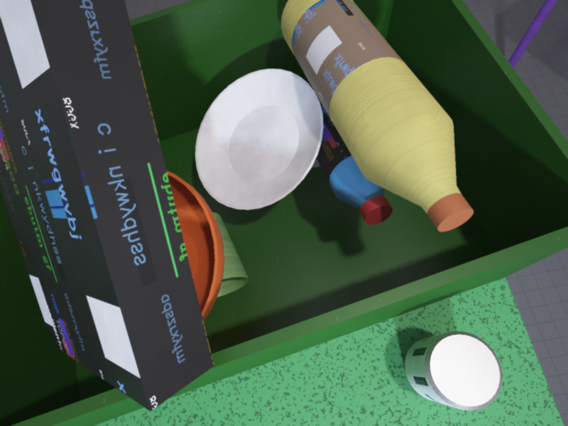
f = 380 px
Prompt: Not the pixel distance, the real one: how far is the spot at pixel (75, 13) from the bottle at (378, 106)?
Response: 22.5cm

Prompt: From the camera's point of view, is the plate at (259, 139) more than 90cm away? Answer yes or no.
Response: no

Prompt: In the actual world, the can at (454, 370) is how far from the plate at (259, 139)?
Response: 34.0cm

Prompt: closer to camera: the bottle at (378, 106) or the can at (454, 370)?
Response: the bottle

